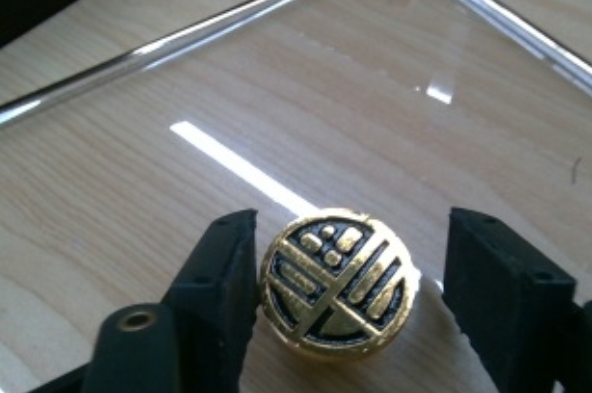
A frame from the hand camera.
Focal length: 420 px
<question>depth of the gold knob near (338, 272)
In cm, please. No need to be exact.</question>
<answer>roughly 9 cm</answer>
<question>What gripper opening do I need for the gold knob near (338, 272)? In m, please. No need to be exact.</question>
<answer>roughly 0.03 m</answer>
